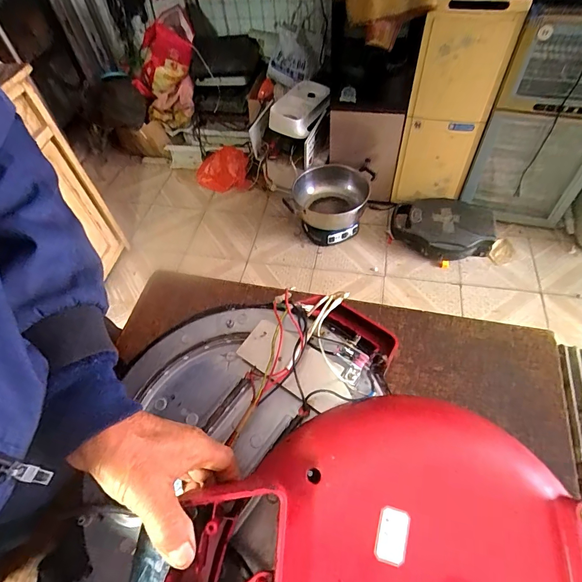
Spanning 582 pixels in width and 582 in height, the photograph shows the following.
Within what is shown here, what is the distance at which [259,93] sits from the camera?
83.27 inches

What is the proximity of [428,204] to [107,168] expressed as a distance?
197.5cm

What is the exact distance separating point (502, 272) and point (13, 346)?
1726 mm

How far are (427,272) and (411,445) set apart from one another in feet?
4.491

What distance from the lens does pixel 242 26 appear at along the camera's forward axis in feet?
7.566

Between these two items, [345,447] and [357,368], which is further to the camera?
[357,368]

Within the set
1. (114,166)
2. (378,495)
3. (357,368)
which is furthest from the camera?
(114,166)

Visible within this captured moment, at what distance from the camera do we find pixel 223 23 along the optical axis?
7.764ft

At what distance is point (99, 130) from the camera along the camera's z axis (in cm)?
227.8

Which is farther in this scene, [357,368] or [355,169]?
[355,169]

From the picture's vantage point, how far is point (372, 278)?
162.5cm

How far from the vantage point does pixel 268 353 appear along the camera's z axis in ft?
1.366

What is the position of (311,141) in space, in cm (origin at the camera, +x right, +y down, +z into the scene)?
(9.3, -66.6, 167.8)

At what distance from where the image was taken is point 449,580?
0.288 meters

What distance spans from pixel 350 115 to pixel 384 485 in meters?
1.545

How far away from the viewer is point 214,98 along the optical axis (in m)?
2.057

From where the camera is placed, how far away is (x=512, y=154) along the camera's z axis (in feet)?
6.024

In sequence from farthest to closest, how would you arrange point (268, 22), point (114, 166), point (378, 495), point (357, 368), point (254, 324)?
point (114, 166), point (268, 22), point (254, 324), point (357, 368), point (378, 495)

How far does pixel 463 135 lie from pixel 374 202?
49.2 centimetres

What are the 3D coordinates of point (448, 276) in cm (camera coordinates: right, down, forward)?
(66.0, -6.3, 158.0)

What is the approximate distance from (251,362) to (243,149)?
6.478 feet

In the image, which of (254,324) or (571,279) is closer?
(254,324)

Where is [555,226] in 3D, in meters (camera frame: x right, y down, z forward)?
(1.148, -0.281, 1.629)
